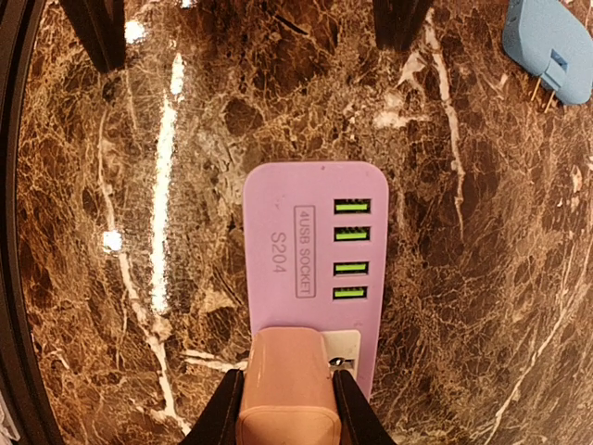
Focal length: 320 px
- i need the depth for the pink plug at (288, 390)
Report lengths in m.
= 0.073
- Find the distance between the spot at (229, 306) and the camera. Report lengths in m.
= 0.147
- Please tell me the depth of the spot at (495, 99) as seen from the camera. Report lengths in m.
= 0.131
